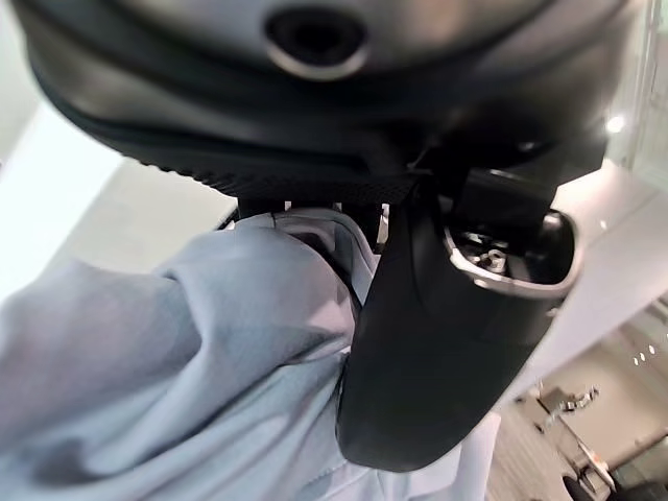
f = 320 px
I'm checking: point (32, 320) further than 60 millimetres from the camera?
Yes.
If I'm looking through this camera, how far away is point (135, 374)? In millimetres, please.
87 millimetres.
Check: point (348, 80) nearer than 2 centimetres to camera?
No.
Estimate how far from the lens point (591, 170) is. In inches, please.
2.6 inches.
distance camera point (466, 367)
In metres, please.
0.075 metres.
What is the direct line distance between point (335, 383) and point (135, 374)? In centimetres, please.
5.6 centimetres.
